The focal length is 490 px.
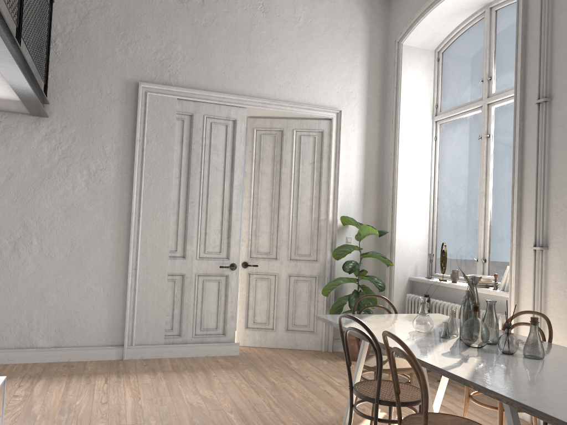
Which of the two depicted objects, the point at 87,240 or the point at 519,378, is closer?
the point at 519,378

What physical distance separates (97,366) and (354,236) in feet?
10.5

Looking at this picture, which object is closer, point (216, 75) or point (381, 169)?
point (216, 75)

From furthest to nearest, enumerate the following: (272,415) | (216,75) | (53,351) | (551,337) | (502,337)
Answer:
(216,75), (53,351), (272,415), (551,337), (502,337)

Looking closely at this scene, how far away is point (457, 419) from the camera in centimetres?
256

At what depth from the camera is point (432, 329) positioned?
3298 millimetres

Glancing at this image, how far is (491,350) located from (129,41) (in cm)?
457

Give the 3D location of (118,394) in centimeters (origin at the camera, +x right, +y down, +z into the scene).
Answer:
(-135, 146, 403)

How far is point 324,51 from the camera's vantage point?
19.6 ft

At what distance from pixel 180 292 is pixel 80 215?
4.33 ft

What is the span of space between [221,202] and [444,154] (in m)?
2.69

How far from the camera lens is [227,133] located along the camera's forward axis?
18.3ft

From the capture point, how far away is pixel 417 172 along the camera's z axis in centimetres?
594

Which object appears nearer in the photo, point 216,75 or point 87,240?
point 87,240

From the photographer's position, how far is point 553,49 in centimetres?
382

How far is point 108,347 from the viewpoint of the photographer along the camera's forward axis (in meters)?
5.08

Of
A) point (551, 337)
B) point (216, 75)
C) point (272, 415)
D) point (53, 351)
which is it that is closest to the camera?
point (551, 337)

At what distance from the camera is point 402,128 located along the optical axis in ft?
19.3

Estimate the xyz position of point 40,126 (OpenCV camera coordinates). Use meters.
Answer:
(-2.44, -0.91, 4.93)

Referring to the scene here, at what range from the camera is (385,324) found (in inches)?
134

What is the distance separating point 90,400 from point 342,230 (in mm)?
3350

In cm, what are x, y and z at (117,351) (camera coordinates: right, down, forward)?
(-172, 140, 510)

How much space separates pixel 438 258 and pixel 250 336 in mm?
2447
